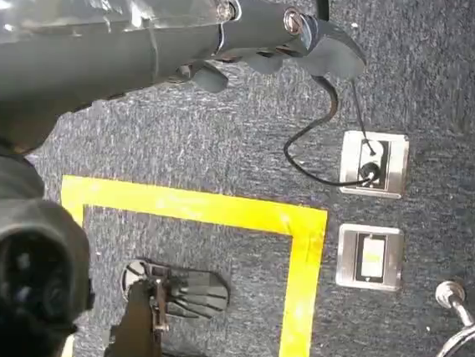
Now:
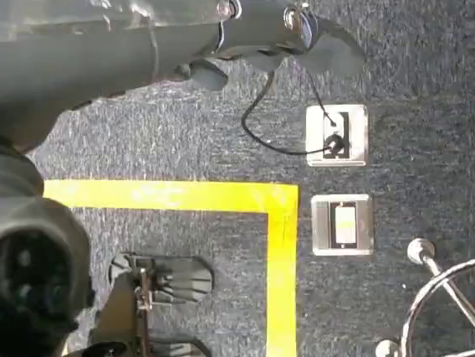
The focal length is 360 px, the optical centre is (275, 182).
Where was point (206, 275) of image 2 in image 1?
[222, 291]
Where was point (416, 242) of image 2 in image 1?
[446, 285]
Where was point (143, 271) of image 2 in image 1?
[159, 281]
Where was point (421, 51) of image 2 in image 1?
[472, 86]
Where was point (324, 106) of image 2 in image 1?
[365, 133]
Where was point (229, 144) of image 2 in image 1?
[260, 160]
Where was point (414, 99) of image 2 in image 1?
[460, 135]
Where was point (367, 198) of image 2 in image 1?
[399, 232]
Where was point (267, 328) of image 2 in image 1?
[279, 353]
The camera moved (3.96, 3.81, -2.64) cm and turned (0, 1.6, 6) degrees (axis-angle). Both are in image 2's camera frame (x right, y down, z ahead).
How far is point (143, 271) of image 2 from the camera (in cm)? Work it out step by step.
In image 1: (159, 281)
Lens distortion: small
Corrected for the turn = (159, 281) rotated by (0, -1.6, -6) degrees = (159, 294)
Shift in y = 294 - 271 = 23 px
Pixels from centre = 294 - 182 = 112 px
Depth = (focal length * move down - pixels from centre * move ahead) / shift = (360 * 3.81 - 112 * (-2.64)) / 23 = (1371.6 - (-295.68)) / 23 = 1667.28 / 23 = 72.5 cm
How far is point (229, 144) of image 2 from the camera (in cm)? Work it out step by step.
In image 1: (260, 160)
Lens distortion: small
Corrected for the turn = (260, 160) rotated by (0, -1.6, -6) degrees = (248, 162)
Shift in x = 248 - 229 = 19 px
Pixels from centre = 248 - 275 = -27 px
Depth = (focal length * move right - pixels from centre * move ahead) / shift = (360 * 3.96 - (-27) * (-2.64)) / 19 = (1425.6 - 71.28) / 19 = 1354.32 / 19 = 71.3 cm
